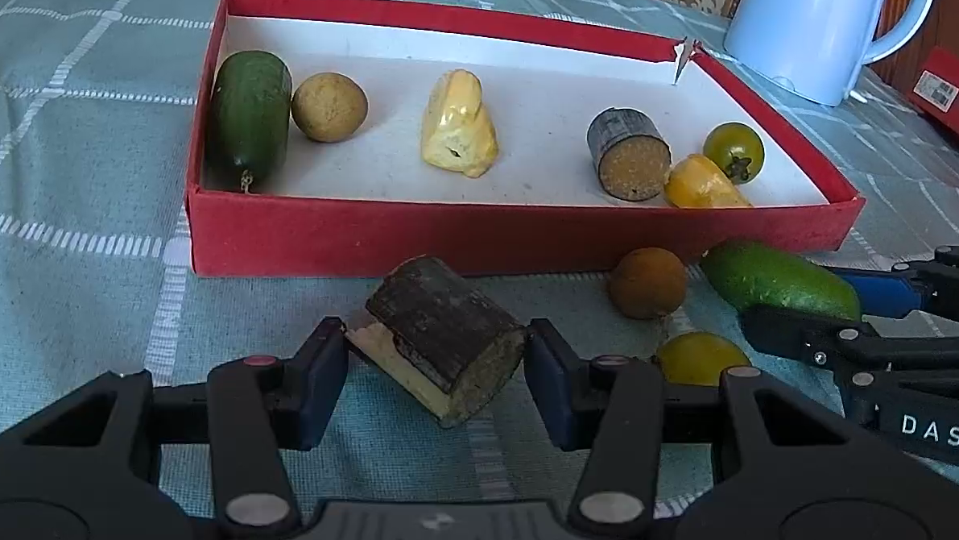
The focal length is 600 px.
As the camera sees it, on which side, right or left, is the green tomato seen at [734, 147] free to be touched without a sideways swipe also catching the round potato-like fruit seen at [328, 107]? right
In a coordinate system for this image where y increases upward, would the round potato-like fruit seen at [328, 107] get a lower y value than the light blue kettle seen at [806, 16]? yes
To have a horizontal scan of the image reach the light blue kettle seen at [806, 16] only after the round potato-like fruit seen at [328, 107], should it begin at the right or left edge? left
To push the green tomato seen at [734, 147] aside, should the gripper travel along the left or right part of the frame? right
Subtracting the camera distance of the green tomato seen at [734, 147] from that of the light blue kettle seen at [806, 16], is the result positive or negative? positive
